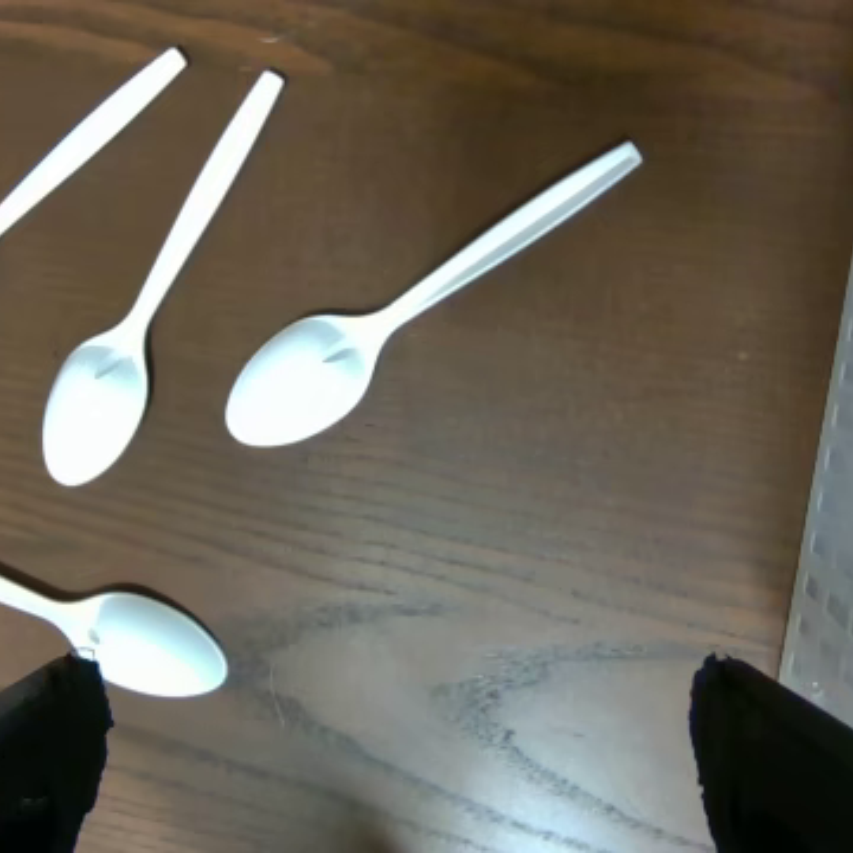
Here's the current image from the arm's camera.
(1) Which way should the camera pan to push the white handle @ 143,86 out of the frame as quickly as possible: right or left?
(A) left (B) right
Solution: (B) right
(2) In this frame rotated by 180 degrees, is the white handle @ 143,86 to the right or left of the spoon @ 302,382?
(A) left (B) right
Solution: (B) right
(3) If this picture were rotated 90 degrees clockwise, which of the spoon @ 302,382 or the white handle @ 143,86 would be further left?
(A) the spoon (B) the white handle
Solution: (A) the spoon
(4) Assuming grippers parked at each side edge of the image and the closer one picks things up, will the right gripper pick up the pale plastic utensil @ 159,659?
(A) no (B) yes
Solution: (A) no
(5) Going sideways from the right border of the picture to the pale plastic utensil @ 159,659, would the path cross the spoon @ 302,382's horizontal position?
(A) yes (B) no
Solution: (A) yes
